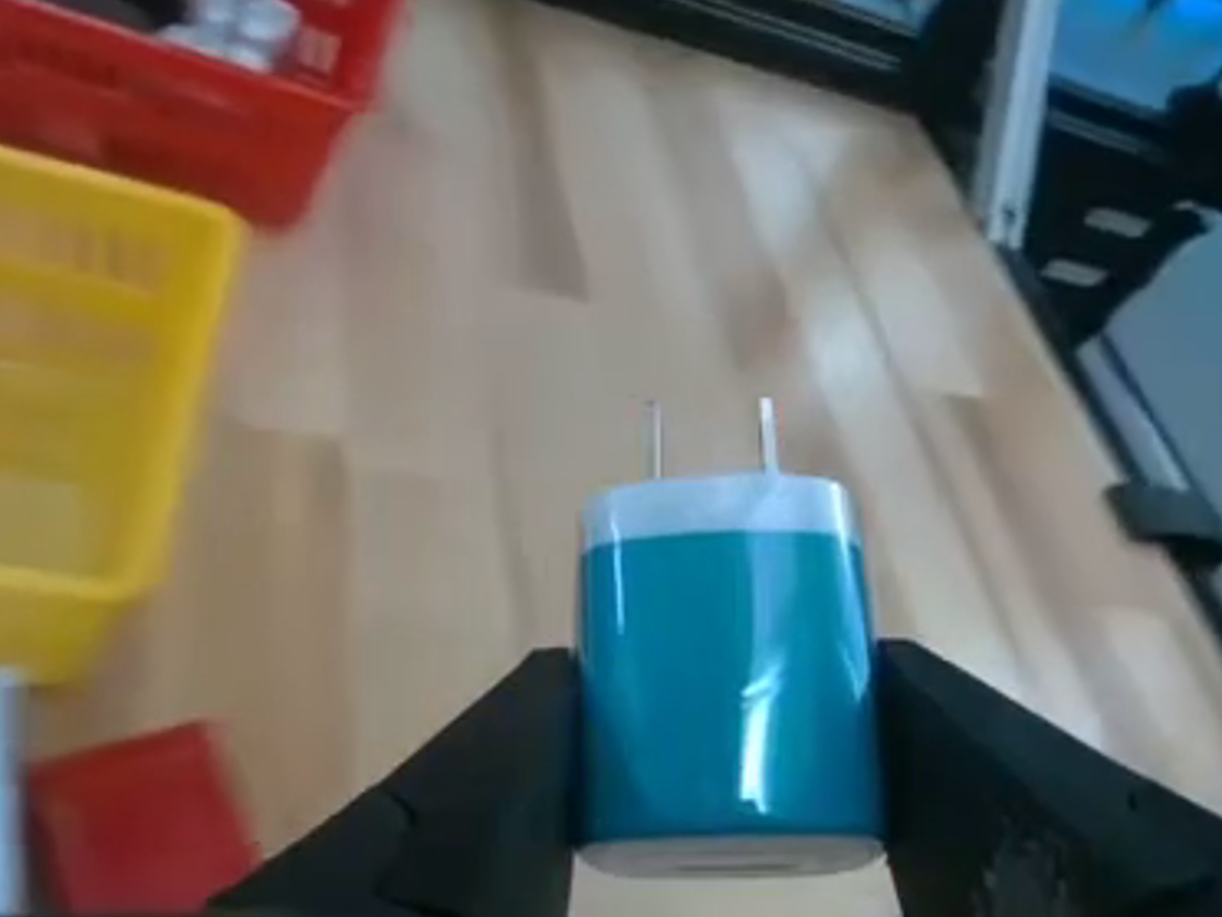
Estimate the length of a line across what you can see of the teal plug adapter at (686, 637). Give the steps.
Actual span ~ 2.8 cm
Edge pixels: (579, 637), (872, 637)
Span in the image = 872 - 579 = 293 px
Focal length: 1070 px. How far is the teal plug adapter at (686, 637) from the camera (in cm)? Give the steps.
Distance from the camera = focal length * actual span / span in the image = 1070 * 2.8 / 293 = 10.2 cm
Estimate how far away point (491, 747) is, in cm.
8.0
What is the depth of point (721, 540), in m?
0.101
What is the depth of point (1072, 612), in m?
0.375
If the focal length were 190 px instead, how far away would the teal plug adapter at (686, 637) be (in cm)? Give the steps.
Distance from the camera = focal length * actual span / span in the image = 190 * 2.8 / 293 = 1.8 cm
